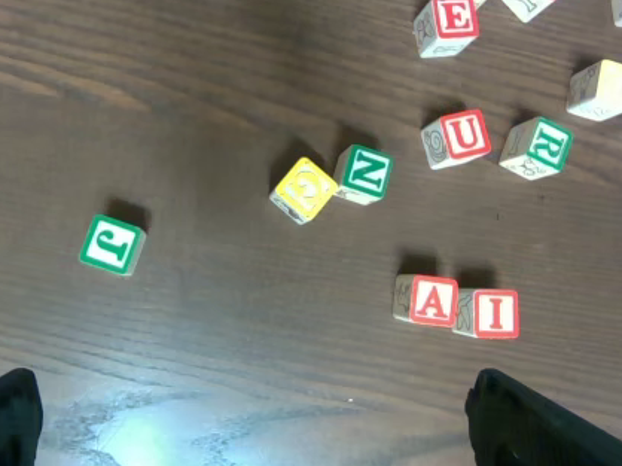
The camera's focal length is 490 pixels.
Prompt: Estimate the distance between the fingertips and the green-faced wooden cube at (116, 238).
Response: It's 21.2 centimeters.

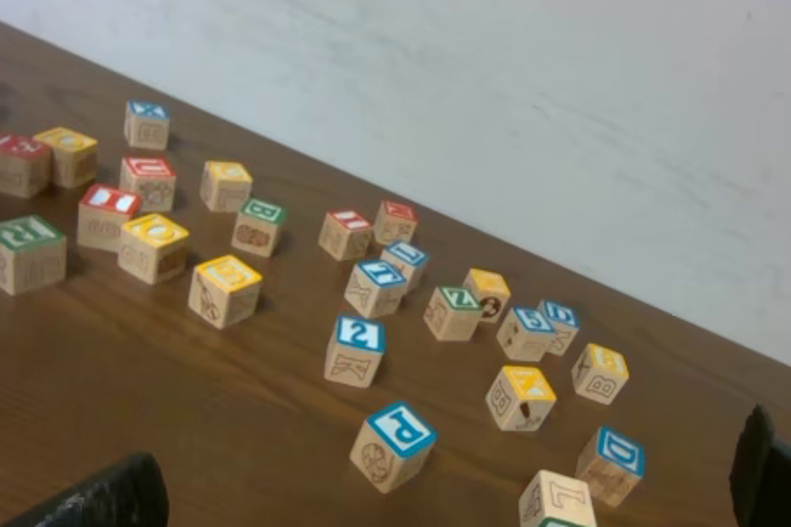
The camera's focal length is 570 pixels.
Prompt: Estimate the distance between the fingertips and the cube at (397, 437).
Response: It's 20.1 centimeters.

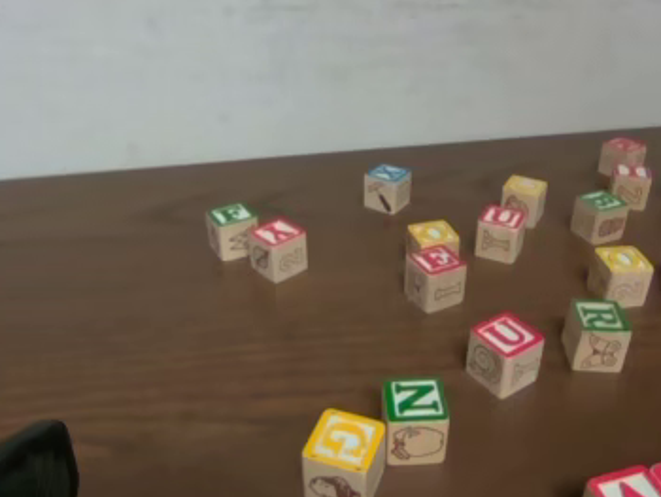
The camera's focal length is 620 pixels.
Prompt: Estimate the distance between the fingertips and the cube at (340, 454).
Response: It's 18.1 centimeters.

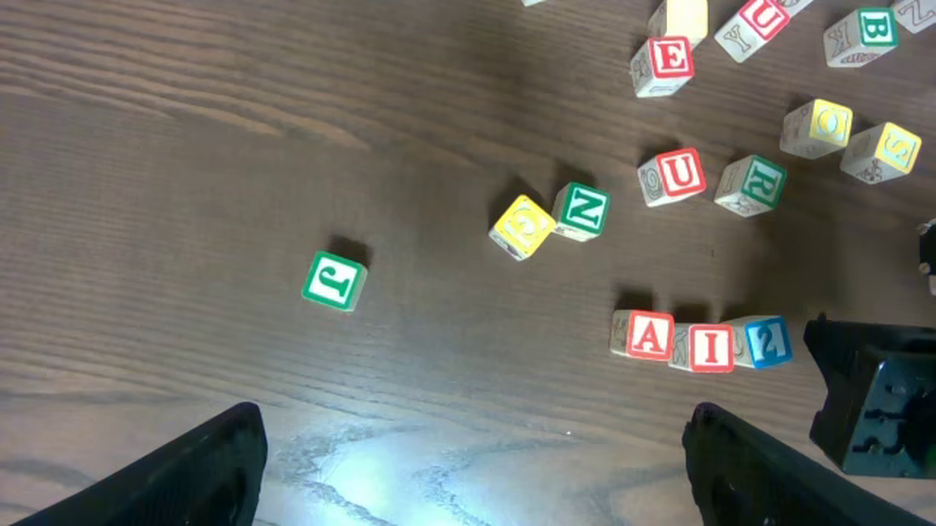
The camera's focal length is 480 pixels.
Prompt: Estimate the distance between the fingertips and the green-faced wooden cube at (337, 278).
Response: It's 21.3 centimeters.

